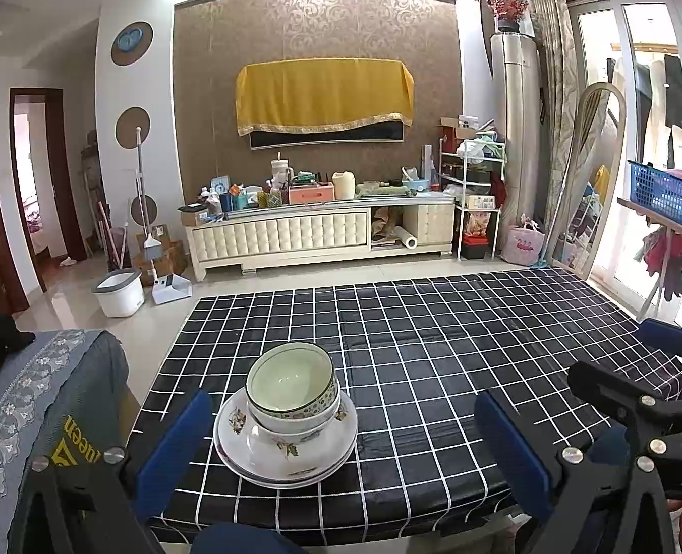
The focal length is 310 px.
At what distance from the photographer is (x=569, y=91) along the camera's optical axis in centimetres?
147.5

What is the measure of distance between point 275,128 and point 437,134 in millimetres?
1199

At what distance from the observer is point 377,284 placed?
0.827 meters

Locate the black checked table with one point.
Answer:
(438, 343)

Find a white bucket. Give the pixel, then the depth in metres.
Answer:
(120, 292), 1.459 metres

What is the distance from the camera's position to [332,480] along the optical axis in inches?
12.96

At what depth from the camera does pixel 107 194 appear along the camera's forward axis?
1.874 metres

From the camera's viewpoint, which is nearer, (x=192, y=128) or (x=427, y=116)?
(x=192, y=128)

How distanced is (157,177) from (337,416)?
227.0 centimetres

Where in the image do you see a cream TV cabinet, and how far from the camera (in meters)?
(322,232), 1.963 meters

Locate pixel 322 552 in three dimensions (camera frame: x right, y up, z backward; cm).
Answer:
(-4.1, -58.4, -46.2)

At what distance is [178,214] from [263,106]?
1.012 m

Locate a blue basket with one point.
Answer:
[660, 191]

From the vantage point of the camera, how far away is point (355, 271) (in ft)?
6.485

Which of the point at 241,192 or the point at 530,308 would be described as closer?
the point at 530,308

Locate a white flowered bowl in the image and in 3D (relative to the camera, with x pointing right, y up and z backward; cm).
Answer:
(296,422), at (-4.9, -15.8, -30.7)

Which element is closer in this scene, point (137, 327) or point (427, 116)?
point (137, 327)

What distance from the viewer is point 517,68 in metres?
1.578

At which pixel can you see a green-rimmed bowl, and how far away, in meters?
(291, 380), 0.365 meters

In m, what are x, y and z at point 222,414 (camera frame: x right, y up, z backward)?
(-0.161, -0.182, -0.364)

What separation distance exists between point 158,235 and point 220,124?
887 millimetres

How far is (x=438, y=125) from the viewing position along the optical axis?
209.1cm

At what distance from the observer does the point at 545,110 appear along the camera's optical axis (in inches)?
70.07
